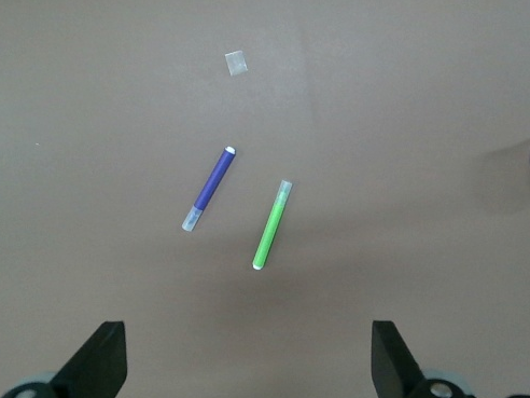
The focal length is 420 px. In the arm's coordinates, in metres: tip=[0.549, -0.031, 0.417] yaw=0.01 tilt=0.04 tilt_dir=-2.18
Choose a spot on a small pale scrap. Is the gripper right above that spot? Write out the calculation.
Small pale scrap: pixel (237, 64)
Spot straight below the gripper: (276, 181)
Gap right in the image: about -0.048 m
Gap up in the image: about 0.159 m
Image right, in the arm's axes = (cos(yaw), sin(yaw)) = (cos(0.01), sin(0.01)) = (1.000, 0.010)
Image up, in the arm's axes = (-sin(yaw), cos(yaw)) = (-0.010, 1.000)
Move = gap right * image right + gap up * image up = -0.048 * (1.000, 0.010) + 0.159 * (-0.010, 1.000) = (-0.050, 0.159) m
New position = tip + move = (0.549, -0.031) + (-0.050, 0.159) = (0.499, 0.128) m
Distance to move = sqrt((-0.050)^2 + 0.159^2) = 0.167 m
Lined up (within 0.02 m)? 0.167 >= 0.02, so no
